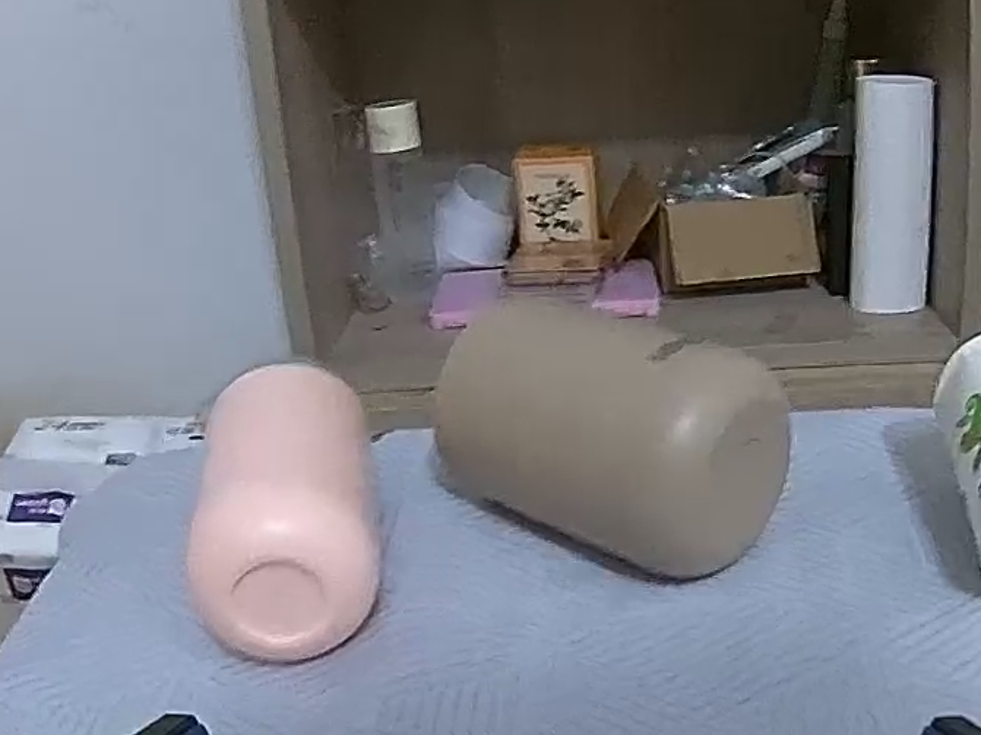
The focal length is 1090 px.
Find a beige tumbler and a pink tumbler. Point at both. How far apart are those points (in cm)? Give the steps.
Beige tumbler: at (641, 443), depth ≈ 32.6 cm
Pink tumbler: at (284, 528), depth ≈ 30.6 cm
Difference across the image ≈ 10.6 cm
Depth difference = 32.6 - 30.6 = 2.0 cm
Straight-line distance = sqrt(difference across the image^2 + depth difference^2) = sqrt(10.6^2 + 2.0^2) = 10.8 cm
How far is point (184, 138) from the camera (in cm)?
101.5
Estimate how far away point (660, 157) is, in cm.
95.7
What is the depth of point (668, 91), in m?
0.93
